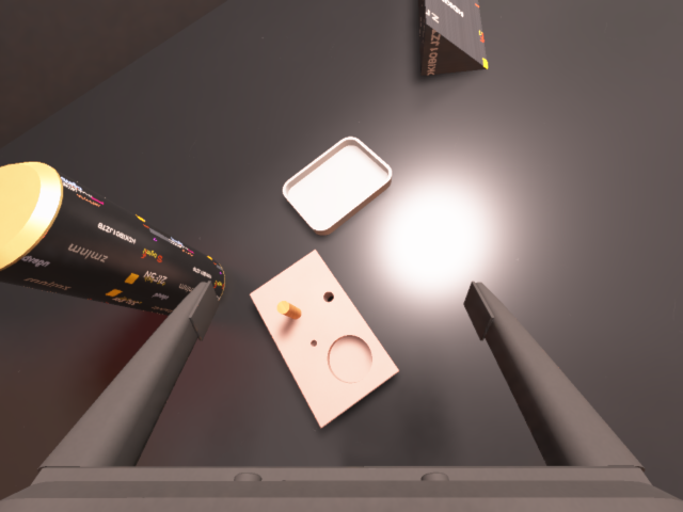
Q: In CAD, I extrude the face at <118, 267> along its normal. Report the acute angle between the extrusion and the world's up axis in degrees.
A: 90
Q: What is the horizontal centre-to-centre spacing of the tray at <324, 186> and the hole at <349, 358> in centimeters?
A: 14.2
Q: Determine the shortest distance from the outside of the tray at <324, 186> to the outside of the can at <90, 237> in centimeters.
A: 7.8
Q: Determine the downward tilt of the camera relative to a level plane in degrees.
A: 68
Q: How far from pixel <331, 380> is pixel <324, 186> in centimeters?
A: 15.7
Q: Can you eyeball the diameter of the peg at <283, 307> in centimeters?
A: 0.8
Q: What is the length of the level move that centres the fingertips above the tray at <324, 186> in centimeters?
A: 11.8
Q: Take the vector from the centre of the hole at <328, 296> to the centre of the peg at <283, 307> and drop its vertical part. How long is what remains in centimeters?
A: 2.6
